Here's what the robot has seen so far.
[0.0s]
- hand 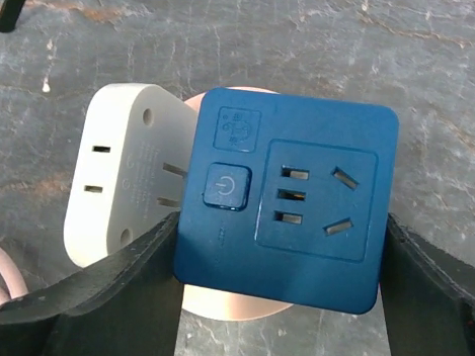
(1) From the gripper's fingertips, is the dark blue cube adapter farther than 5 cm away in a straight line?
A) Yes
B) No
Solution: B)
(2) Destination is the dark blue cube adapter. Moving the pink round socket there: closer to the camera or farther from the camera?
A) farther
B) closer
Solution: B)
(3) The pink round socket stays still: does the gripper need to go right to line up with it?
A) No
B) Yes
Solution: A)
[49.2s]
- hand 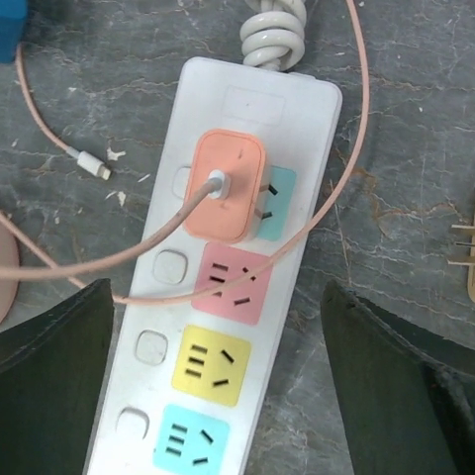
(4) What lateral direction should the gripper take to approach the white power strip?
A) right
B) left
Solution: B)
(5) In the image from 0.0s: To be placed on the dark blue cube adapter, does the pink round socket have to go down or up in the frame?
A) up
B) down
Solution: A)
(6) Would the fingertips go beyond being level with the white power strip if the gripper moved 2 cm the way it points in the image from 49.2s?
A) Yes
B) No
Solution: A)
